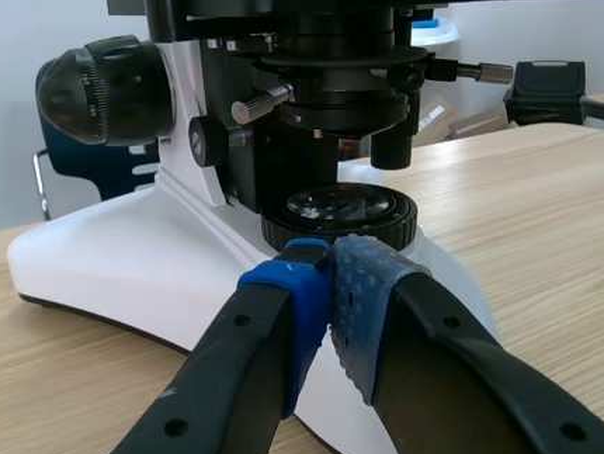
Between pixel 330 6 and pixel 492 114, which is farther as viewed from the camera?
pixel 492 114

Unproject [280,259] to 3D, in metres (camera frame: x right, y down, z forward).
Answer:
(-0.005, 0.007, 0.117)

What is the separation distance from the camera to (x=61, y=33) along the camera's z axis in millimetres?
1091

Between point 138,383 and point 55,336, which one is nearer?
point 138,383

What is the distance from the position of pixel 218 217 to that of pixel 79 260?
0.278 feet

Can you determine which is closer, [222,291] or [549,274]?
[222,291]

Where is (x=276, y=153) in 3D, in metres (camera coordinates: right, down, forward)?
(-0.012, -0.032, 0.244)

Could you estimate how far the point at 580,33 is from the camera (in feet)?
7.151

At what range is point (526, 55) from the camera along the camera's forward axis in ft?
7.017

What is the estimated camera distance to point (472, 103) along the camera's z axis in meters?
2.101

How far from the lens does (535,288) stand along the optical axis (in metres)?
0.333

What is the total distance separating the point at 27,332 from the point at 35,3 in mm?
962

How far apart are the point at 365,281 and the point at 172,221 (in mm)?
187

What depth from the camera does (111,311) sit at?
27.9cm

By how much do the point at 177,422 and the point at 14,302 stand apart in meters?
0.310

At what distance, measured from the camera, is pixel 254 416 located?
8.4cm

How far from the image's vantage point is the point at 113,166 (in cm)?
112.7

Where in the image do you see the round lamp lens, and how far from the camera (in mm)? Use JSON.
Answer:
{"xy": [339, 212], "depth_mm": 217}
